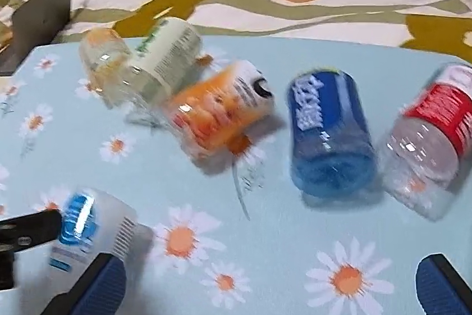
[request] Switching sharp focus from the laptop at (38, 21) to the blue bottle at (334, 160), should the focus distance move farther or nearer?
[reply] Nearer.
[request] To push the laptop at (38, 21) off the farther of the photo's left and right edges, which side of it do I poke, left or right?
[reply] Left.
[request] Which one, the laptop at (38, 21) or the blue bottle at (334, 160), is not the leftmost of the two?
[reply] The blue bottle.
